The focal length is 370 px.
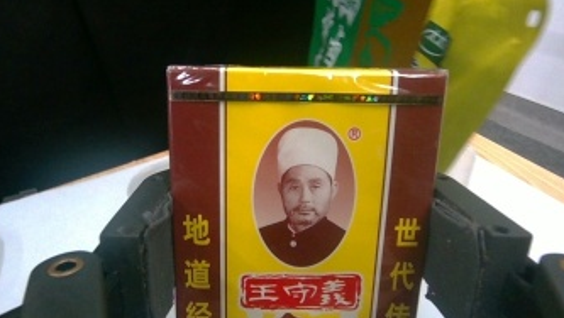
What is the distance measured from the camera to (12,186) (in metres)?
1.097

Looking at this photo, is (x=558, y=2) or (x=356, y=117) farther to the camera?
(x=558, y=2)

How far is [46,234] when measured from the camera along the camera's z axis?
35.1 centimetres

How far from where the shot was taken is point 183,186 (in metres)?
0.079

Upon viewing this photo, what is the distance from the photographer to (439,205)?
0.275 ft

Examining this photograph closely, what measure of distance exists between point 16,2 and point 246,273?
1.121 m

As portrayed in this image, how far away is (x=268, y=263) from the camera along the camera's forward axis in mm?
83

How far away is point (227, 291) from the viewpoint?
0.276 ft

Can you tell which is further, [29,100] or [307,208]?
[29,100]

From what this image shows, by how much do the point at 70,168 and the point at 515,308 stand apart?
1.325 meters

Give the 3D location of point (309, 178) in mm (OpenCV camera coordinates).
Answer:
(6, 4, 81)

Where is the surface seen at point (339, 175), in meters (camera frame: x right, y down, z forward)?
(0.012, 0.004, 0.081)

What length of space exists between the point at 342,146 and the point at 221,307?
4.7 centimetres

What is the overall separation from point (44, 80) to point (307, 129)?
116.0 cm

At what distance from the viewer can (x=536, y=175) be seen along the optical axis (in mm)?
409

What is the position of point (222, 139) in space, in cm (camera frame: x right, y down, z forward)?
(-1.3, -0.4, 7.8)

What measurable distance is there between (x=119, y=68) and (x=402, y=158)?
1.176 meters

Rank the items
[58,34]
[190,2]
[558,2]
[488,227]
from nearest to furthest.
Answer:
[488,227] < [58,34] < [190,2] < [558,2]

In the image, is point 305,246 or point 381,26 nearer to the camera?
point 305,246

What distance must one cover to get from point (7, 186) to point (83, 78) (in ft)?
1.388

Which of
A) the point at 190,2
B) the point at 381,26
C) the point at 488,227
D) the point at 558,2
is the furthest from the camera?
the point at 558,2

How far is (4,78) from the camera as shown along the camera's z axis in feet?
3.080

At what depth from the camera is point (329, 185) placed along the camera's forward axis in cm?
8.1
